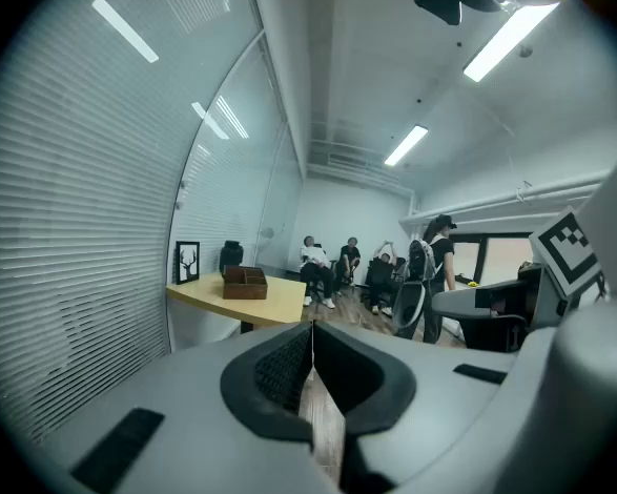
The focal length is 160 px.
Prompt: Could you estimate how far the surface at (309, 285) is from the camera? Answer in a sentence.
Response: It's about 2.64m away.

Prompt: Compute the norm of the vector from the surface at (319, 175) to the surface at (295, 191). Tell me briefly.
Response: Straight line: 1.06m.

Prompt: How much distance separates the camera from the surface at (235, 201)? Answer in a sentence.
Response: The depth is 1.11m.

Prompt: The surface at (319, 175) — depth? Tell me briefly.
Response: 3.62m.

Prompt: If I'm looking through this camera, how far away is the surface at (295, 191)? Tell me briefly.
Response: 2.97m, roughly.

